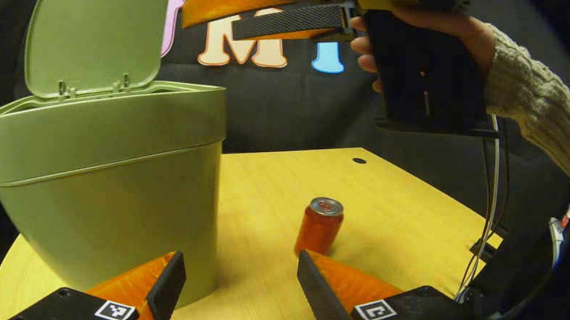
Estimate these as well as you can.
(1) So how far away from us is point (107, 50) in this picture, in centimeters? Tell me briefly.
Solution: About 18.9 centimeters from the camera.
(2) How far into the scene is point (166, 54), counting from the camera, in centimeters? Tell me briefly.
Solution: About 60.1 centimeters.
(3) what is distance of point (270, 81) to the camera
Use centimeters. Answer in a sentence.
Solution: I'd say 81.6 centimeters.
